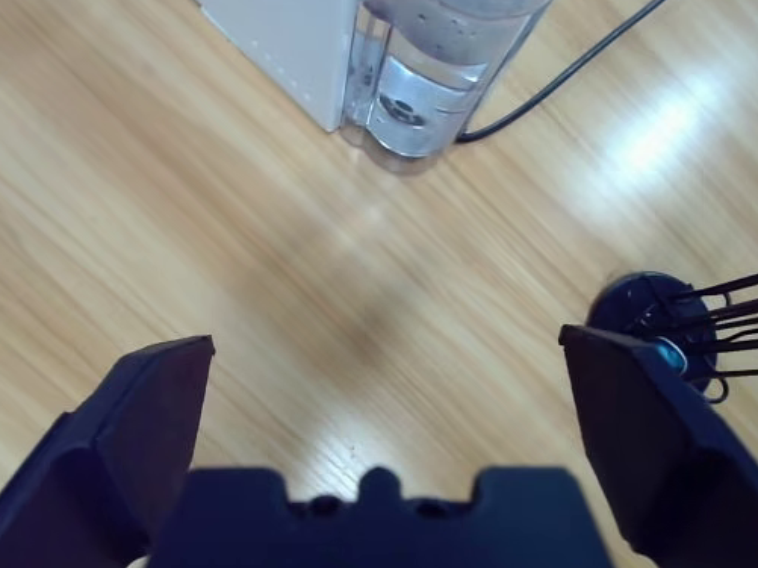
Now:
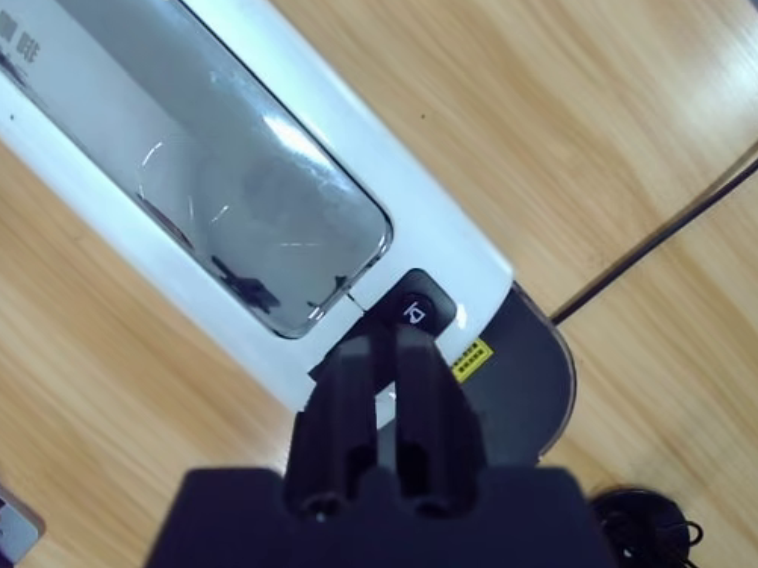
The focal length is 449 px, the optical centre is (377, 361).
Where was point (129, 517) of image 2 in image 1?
[49, 308]
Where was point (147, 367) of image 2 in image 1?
[94, 118]
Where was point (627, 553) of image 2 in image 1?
[657, 338]
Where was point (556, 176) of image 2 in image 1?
out of view
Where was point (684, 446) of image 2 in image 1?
[686, 230]
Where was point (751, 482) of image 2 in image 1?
[755, 272]
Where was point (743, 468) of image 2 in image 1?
[745, 257]
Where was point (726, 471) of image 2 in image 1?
[731, 260]
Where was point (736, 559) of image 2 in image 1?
out of view
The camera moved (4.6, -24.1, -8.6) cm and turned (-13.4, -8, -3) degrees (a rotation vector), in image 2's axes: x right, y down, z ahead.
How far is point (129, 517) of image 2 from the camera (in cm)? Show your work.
Same point in image 1: (49, 308)
Lens distortion: small
Corrected for the turn = (49, 308) rotated by (13.4, 8, 3) degrees = (127, 191)
Shift in y = 191 - 517 = -326 px
Pixels from centre = 191 - 361 = -170 px
Depth = (focal length · move down - pixels from centre · move ahead) / shift = (449 · (-24.1) - (-170) · (-8.6)) / (-326) = (-10820.9 - 1462) / (-326) = -12282.9 / (-326) = 37.7 cm
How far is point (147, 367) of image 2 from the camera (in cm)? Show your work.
Same point in image 1: (94, 118)
Lens distortion: small
Corrected for the turn = (94, 118) rotated by (13.4, 8, 3) degrees = (152, -28)
Shift in y = -28 - 367 = -395 px
Pixels from centre = -28 - 361 = -389 px
Depth = (focal length · move down - pixels from centre · move ahead) / shift = (449 · (-24.1) - (-389) · (-8.6)) / (-395) = (-10820.9 - 3345.4) / (-395) = -14166.3 / (-395) = 35.9 cm
